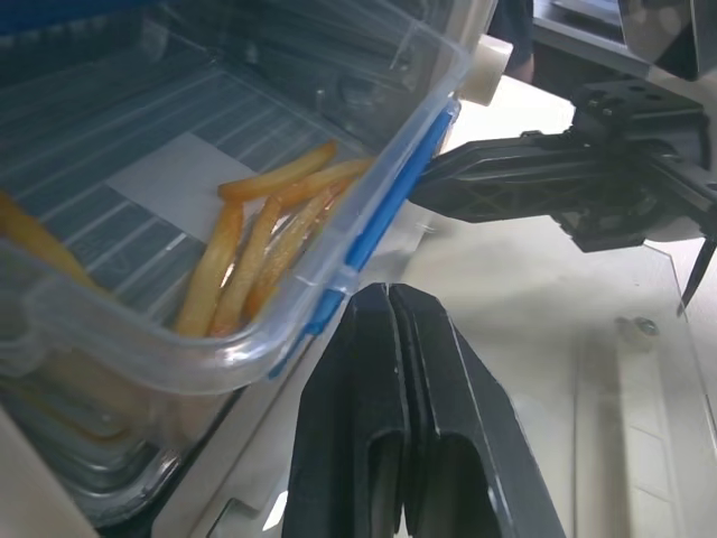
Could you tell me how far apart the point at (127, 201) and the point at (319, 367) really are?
5.7 inches.

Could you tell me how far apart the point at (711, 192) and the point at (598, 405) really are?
4.2 inches.

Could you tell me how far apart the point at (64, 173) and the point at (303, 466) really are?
7.1 inches.

